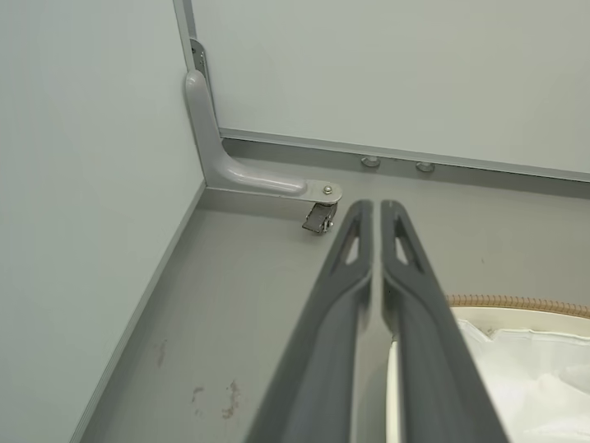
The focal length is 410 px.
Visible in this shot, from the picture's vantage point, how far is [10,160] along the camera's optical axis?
287 mm

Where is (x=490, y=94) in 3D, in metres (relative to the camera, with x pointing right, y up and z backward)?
(0.306, 0.199, -0.576)

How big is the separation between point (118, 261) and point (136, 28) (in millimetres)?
228

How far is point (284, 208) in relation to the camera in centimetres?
70.1

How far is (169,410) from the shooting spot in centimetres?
50.0

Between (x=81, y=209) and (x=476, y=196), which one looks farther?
(x=476, y=196)

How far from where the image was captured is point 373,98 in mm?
622

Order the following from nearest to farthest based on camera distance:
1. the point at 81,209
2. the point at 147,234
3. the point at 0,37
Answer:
1. the point at 0,37
2. the point at 81,209
3. the point at 147,234

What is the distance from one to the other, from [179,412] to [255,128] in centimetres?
43.7

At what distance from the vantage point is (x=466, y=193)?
72.8 cm

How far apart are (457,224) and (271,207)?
12.86 inches

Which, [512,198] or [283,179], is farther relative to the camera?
[512,198]

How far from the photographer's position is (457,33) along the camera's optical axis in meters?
0.520

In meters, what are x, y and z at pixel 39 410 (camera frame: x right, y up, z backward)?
(-0.199, -0.148, -0.356)

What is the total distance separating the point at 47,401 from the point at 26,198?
172 mm

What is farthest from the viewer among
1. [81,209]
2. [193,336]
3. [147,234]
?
[193,336]

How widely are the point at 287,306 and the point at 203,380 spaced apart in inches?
5.36

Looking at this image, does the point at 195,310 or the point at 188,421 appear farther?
the point at 195,310

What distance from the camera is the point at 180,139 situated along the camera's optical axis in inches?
20.94

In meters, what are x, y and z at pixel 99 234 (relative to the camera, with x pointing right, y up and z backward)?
(-0.175, -0.011, -0.401)

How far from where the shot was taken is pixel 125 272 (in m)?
0.454

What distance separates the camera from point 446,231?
0.664m

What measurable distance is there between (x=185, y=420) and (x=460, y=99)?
1.884 feet
